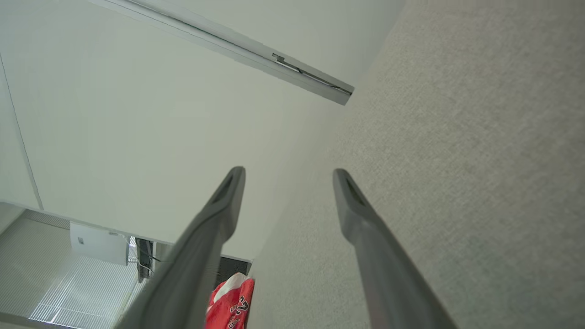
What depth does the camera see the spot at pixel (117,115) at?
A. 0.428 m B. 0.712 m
B
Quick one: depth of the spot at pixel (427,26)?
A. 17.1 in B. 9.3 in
B
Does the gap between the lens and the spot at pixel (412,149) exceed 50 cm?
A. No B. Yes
A
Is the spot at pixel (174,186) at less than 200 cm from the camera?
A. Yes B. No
A
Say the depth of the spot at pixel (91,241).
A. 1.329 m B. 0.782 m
A
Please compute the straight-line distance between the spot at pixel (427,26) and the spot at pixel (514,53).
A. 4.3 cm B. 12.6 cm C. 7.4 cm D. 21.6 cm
B
